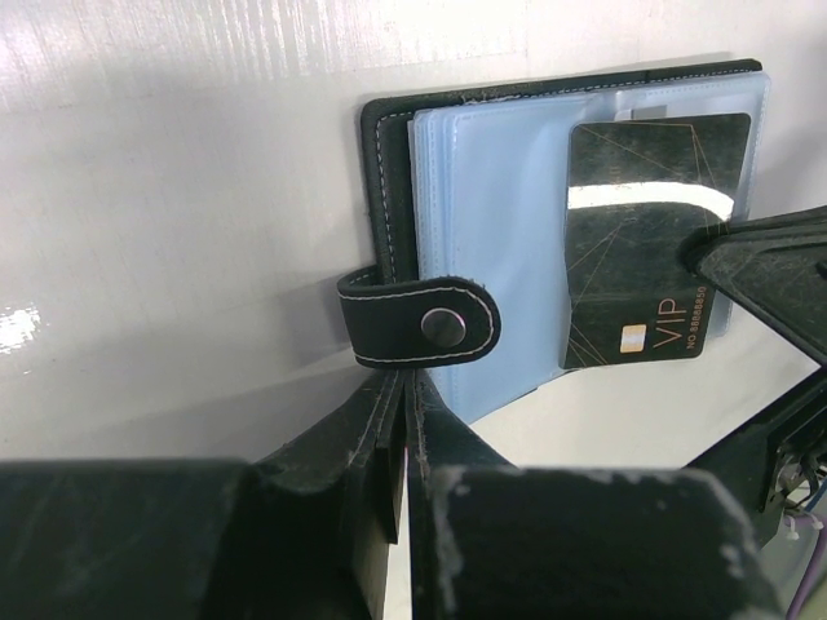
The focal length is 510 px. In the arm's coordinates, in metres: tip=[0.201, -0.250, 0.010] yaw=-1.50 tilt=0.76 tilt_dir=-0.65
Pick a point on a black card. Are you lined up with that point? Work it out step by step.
Black card: pixel (650, 181)
Going straight down, the gripper lands at: (398, 364)
Error right in the image ≈ 0.080 m
Error up in the image ≈ 0.051 m
Image right, in the arm's axes = (cos(yaw), sin(yaw)) = (cos(-1.50), sin(-1.50)) = (0.071, -0.997)
Image up, in the arm's axes = (-sin(yaw), cos(yaw)) = (0.997, 0.071)
Move = error right × image right + error up × image up = 0.080 × (0.071, -0.997) + 0.051 × (0.997, 0.071) = (0.057, -0.076) m
New position = tip + move = (0.201, -0.250) + (0.057, -0.076) = (0.258, -0.326) m
Length of the move = √(0.057² + (-0.076)²) = 0.095 m
Lined up (within 0.02 m)? 0.095 ≥ 0.02, so no
